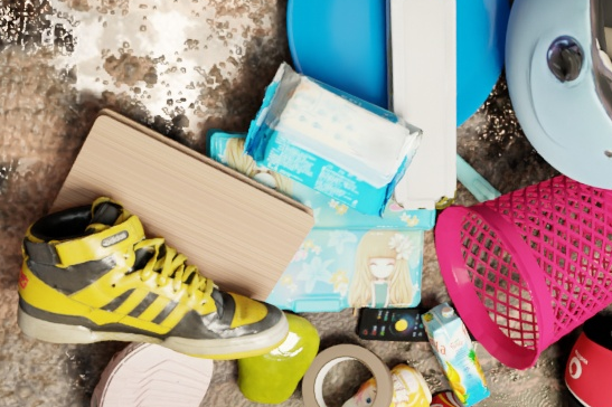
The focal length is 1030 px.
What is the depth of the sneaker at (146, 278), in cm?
89.9
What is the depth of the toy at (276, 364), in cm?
105.7
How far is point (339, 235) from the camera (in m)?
0.99
